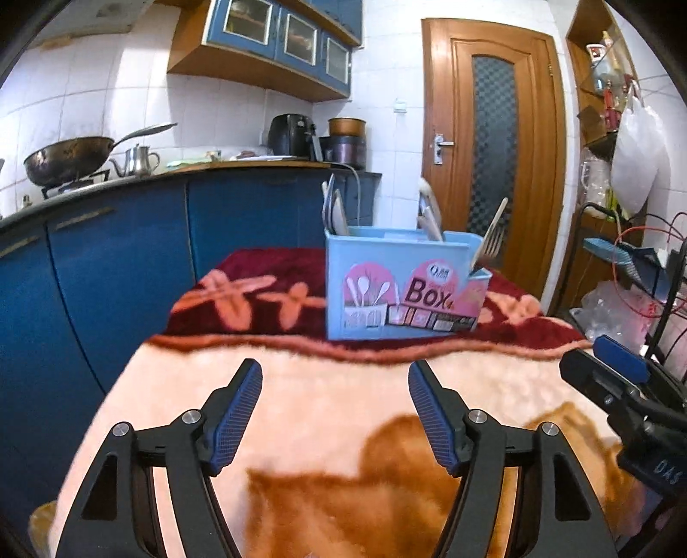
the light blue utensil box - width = 13 cm
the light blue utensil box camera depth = 26 cm
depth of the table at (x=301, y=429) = 17 cm
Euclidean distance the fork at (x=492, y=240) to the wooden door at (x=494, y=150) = 134 cm
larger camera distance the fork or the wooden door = The wooden door
